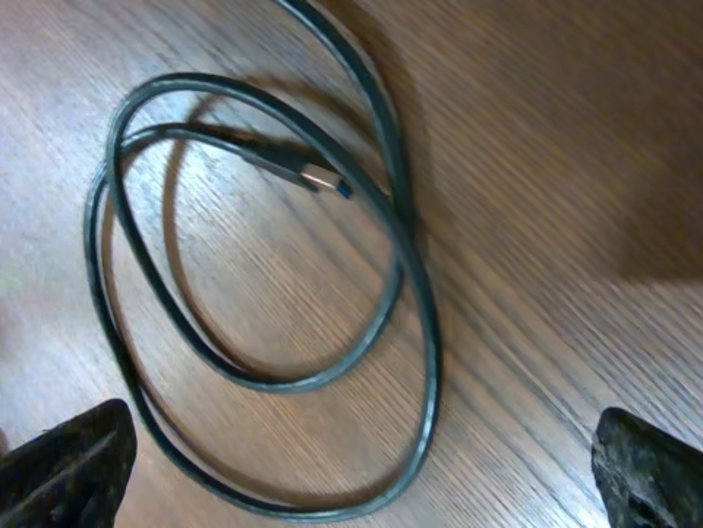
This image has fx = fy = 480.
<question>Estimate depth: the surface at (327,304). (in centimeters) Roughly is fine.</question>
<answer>Roughly 17 cm.</answer>
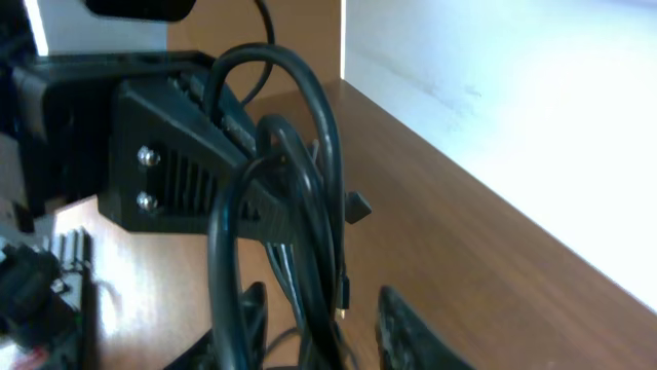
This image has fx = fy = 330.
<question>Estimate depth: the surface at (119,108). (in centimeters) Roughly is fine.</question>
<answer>Roughly 12 cm.</answer>
